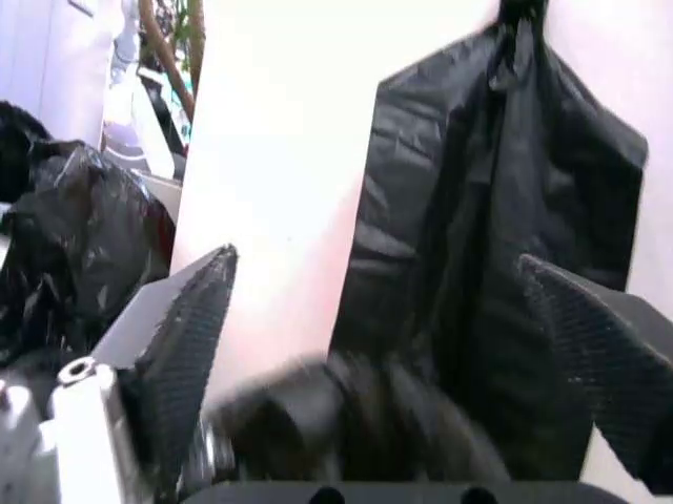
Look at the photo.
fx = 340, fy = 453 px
lens-to-pixel x=516, y=230 distance (mm):
389
lens-to-pixel x=619, y=267 distance (mm):
337
lens-to-pixel x=506, y=293 distance (mm):
395
